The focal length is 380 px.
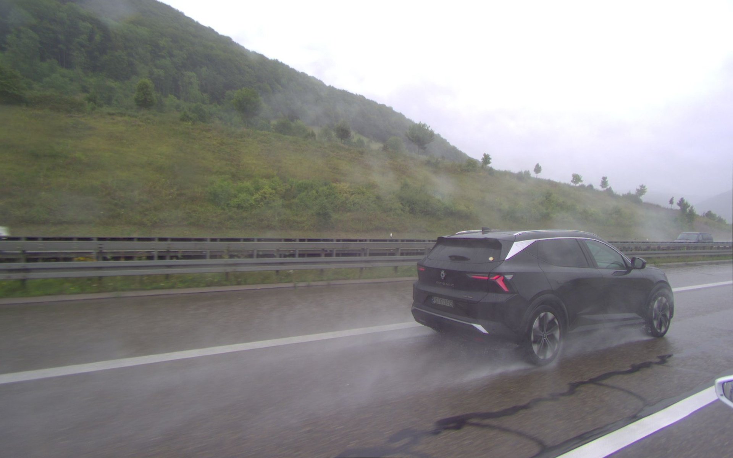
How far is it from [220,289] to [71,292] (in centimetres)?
290

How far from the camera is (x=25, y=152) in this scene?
32.5m

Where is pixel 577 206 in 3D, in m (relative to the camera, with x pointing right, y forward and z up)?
(35.72, 64.64, 4.18)

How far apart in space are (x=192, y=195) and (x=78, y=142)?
50.4 ft

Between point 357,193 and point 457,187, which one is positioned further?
point 457,187

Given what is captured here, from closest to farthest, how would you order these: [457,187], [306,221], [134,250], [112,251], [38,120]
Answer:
1. [134,250]
2. [112,251]
3. [306,221]
4. [38,120]
5. [457,187]

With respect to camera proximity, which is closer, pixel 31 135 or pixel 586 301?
pixel 586 301

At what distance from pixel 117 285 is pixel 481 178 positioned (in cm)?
7016

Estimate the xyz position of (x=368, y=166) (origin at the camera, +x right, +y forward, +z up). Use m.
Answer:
(-0.08, 57.68, 9.60)

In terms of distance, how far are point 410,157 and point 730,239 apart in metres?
47.0

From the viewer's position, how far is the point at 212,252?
1103 centimetres

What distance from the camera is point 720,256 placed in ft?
86.6

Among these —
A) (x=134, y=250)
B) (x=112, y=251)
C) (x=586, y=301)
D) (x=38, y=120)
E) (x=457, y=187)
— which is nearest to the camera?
(x=586, y=301)

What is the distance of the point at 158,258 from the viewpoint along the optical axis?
10.3m

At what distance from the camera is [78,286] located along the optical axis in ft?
26.6

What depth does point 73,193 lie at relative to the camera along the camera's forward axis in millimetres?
28139

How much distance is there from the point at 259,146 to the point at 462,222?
29118 millimetres

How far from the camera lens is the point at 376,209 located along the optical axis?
4102cm

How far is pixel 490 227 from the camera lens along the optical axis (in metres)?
48.0

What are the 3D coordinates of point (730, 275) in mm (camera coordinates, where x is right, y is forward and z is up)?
(13551, 14095, -1586)

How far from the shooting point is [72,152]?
34.5 m

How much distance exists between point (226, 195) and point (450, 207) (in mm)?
26253

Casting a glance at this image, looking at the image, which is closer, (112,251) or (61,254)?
(61,254)
